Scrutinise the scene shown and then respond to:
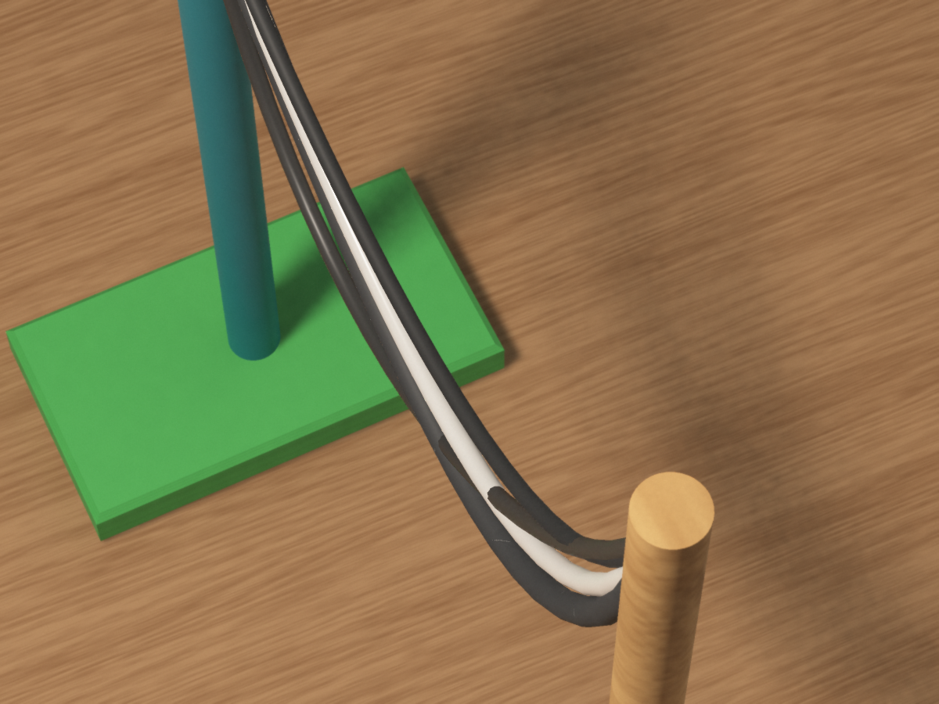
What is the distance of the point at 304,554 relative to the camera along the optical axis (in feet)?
2.911

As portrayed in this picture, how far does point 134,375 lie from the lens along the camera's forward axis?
0.896m

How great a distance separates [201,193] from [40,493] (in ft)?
0.348

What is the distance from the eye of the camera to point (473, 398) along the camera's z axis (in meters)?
0.910

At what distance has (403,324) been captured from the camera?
67.8 cm

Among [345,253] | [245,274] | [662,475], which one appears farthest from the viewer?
[245,274]

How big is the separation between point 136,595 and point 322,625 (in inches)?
2.07

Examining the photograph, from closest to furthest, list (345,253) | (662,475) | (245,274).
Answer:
(662,475), (345,253), (245,274)

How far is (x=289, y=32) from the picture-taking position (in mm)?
968

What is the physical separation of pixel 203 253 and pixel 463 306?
7.7 centimetres

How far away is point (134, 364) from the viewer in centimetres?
89.8

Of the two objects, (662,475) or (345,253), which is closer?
(662,475)

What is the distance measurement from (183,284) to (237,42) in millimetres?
192

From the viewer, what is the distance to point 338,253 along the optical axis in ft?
2.413

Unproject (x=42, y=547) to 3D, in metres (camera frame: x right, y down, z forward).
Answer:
(-0.119, 0.055, 0.888)

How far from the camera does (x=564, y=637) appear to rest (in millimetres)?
875

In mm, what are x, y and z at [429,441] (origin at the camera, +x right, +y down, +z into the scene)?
(-9, 20, 697)

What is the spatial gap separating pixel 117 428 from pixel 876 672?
0.221 meters

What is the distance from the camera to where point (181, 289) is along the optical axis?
2.983 ft

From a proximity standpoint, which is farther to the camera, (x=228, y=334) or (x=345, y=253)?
(x=228, y=334)

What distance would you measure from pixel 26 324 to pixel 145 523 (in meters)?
0.067

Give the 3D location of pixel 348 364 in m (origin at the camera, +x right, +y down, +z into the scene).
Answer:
(-0.034, 0.003, 0.898)

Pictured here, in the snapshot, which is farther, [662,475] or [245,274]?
[245,274]
